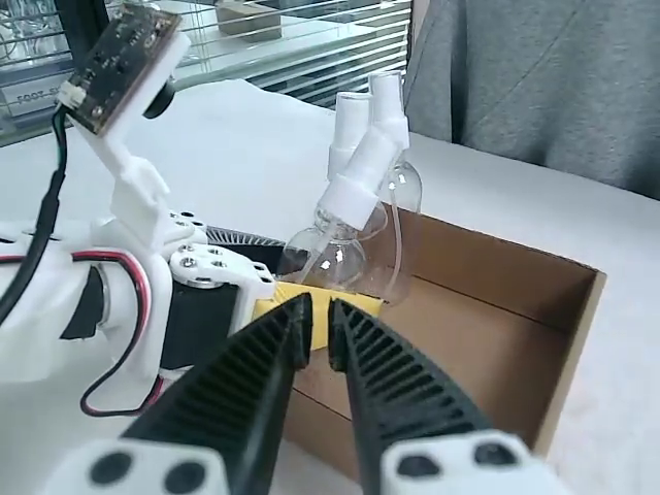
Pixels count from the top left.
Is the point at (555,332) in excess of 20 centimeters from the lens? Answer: yes
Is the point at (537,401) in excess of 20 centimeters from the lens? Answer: yes
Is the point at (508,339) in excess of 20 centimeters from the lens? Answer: yes
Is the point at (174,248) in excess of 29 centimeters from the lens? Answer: no
